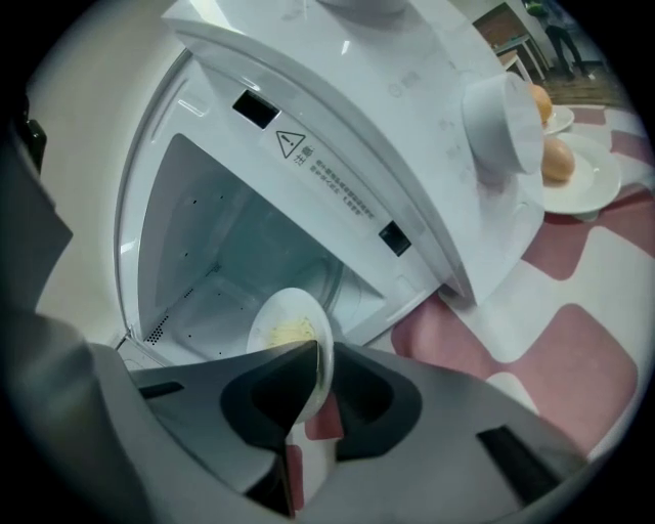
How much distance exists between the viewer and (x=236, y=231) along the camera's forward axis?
0.32m

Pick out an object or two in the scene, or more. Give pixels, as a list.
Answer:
- control knob (501,119)
- dish (594,188)

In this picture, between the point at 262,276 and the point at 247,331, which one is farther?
the point at 262,276

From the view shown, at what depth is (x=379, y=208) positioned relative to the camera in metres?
0.08

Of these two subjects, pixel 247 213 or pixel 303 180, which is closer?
pixel 303 180

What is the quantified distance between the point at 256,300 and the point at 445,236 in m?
0.41

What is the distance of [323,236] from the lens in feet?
0.27

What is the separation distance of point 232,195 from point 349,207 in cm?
24.3

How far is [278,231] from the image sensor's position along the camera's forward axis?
333mm

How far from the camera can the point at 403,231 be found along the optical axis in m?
0.08

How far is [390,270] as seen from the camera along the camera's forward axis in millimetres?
95

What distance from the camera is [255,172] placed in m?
0.06

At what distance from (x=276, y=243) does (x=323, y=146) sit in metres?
0.30

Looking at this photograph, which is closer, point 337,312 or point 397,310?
point 397,310

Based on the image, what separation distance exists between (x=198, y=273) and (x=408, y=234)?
1.215ft

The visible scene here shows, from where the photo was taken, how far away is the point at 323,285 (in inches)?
7.95

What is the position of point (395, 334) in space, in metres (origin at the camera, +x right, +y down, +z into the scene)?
(0.063, 0.068, 0.127)

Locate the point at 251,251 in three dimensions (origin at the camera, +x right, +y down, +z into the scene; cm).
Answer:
(-18.0, -2.2, 34.6)
